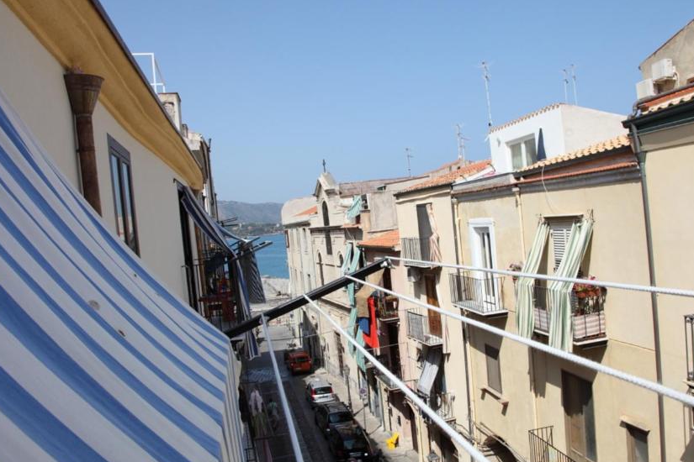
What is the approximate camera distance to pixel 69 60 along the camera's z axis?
449 centimetres

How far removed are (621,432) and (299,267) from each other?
114 feet

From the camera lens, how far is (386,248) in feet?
74.3

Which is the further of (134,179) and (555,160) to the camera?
(555,160)

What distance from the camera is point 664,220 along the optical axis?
9857mm

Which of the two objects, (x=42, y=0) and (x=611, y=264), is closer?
(x=42, y=0)

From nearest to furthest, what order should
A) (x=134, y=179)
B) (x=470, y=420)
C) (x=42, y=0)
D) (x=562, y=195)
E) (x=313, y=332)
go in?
(x=42, y=0) < (x=134, y=179) < (x=562, y=195) < (x=470, y=420) < (x=313, y=332)

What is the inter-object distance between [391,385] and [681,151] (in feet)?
55.3

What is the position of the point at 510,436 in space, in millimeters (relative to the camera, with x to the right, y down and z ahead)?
(4393, 5540, 15580)

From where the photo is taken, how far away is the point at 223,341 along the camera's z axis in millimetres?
4212

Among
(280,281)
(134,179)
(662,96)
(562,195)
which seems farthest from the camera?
(280,281)

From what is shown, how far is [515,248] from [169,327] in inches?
484

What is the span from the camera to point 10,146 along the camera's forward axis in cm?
249

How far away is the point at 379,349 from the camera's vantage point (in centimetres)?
2437

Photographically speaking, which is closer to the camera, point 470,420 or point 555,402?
point 555,402

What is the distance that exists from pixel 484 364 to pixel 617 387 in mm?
5613

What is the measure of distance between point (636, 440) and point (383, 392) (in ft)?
53.5

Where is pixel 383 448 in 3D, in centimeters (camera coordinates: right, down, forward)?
(155, 934, 2472)

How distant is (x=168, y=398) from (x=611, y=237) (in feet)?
34.9

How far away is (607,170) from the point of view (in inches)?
433

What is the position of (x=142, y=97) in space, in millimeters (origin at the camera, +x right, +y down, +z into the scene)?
(-2153, -1404, 6069)

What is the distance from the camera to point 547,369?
13.8 metres

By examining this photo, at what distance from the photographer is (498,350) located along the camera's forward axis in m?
16.0
